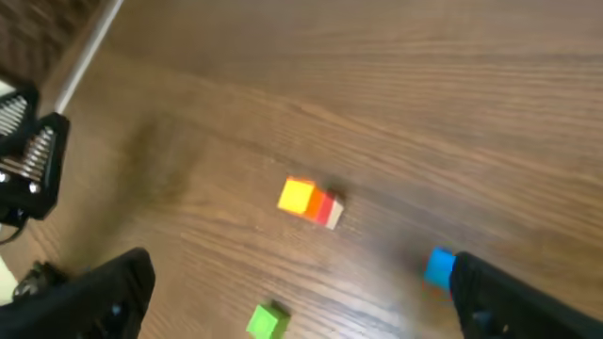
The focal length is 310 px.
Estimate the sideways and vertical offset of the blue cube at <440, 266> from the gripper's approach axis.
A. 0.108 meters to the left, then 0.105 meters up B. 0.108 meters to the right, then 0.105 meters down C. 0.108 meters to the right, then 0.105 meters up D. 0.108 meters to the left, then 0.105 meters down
B

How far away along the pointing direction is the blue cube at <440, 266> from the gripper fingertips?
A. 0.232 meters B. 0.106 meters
B

